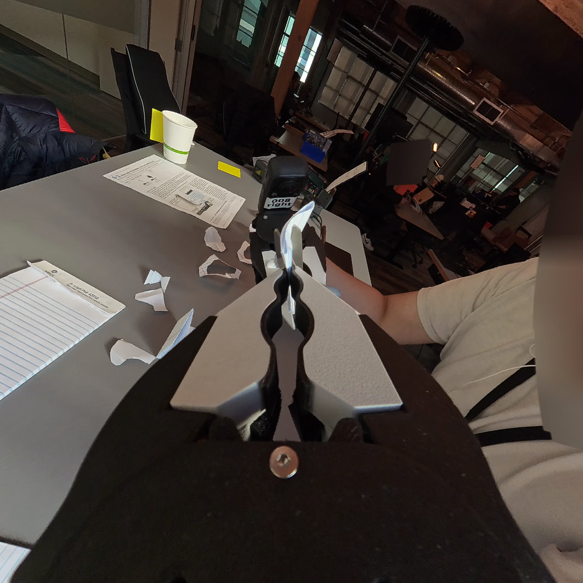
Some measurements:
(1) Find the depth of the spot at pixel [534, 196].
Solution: Around 486.0 cm.
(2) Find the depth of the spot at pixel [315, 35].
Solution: Around 493.6 cm.
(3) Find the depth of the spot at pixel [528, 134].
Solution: Around 482.2 cm.
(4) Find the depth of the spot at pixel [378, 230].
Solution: Around 351.7 cm.
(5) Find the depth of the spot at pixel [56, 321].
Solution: Around 30.1 cm.
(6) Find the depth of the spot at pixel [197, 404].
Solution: Around 6.5 cm.
